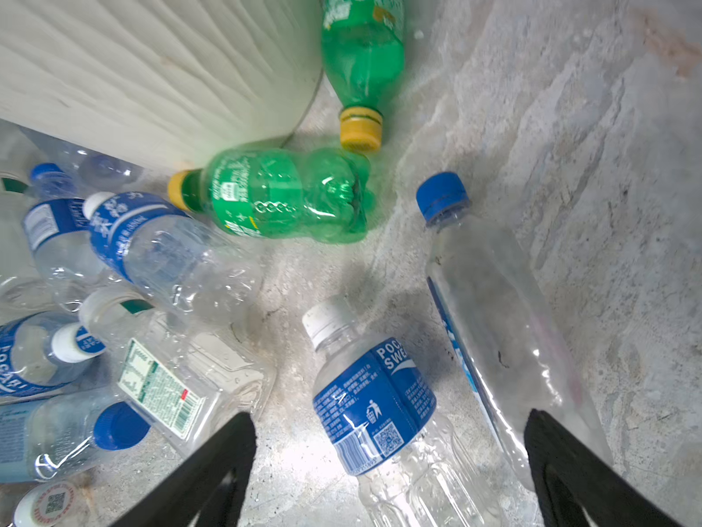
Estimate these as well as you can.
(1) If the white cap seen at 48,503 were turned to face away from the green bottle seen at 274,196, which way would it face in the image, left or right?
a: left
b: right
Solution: a
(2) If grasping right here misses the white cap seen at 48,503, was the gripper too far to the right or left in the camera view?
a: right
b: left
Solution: a
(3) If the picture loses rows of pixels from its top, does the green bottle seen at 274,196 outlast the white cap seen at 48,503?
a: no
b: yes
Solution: a
